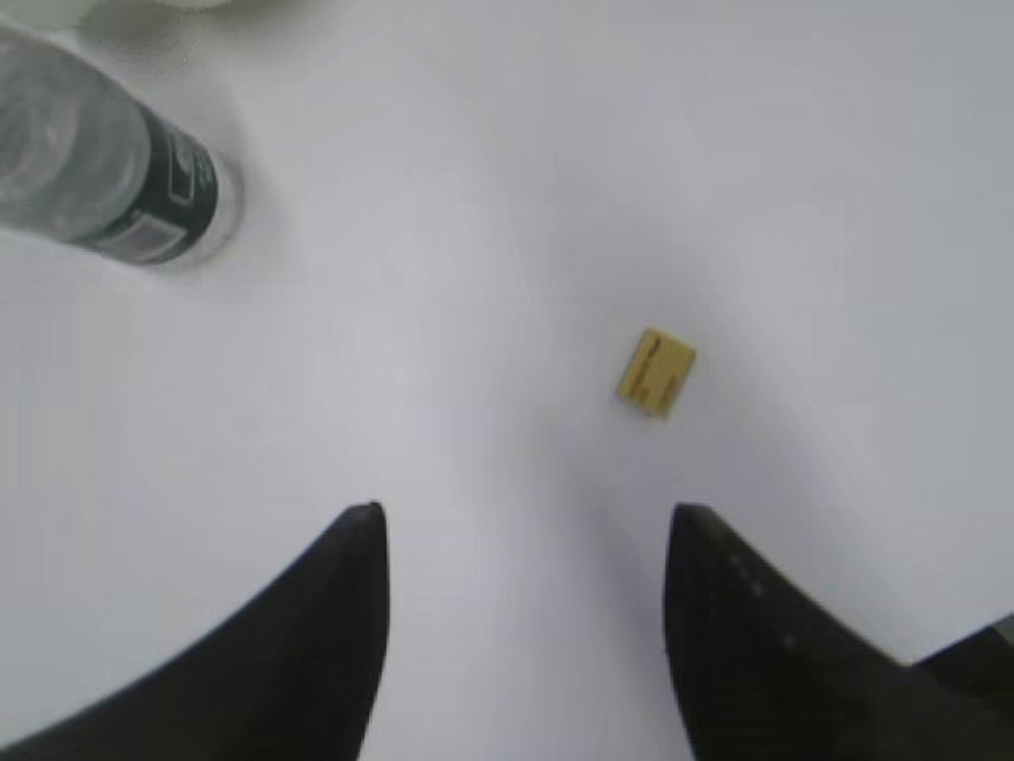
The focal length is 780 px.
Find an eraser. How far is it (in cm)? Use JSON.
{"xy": [656, 371], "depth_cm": 30.9}
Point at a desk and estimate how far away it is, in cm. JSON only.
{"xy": [474, 237], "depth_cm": 32.5}
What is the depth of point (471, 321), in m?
0.323
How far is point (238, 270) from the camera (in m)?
0.326
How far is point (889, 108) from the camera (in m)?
0.323
